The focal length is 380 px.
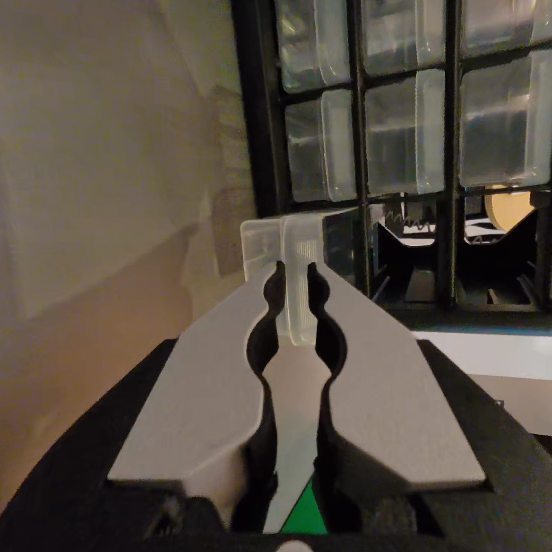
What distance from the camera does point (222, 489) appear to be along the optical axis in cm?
6.6

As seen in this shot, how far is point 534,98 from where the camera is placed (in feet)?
0.549

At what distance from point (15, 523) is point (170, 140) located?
0.144 meters

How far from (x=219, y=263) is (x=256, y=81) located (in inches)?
3.98

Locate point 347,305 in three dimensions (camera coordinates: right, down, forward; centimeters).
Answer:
(2.1, 0.9, 10.6)

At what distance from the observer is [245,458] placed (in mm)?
67

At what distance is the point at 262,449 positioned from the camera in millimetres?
69

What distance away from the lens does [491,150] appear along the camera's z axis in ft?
0.601

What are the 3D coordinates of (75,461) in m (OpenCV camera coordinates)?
(-0.034, 0.033, 0.066)

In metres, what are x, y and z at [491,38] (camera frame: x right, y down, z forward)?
(0.099, -0.107, 0.175)

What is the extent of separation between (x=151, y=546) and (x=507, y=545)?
5.0 centimetres

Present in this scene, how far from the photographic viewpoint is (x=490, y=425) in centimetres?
6.9

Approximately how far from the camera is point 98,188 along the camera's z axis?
0.438ft

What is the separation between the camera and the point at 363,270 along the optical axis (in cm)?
22.1

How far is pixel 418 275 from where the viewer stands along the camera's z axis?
0.935ft

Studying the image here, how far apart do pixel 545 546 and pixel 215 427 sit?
5.5 cm
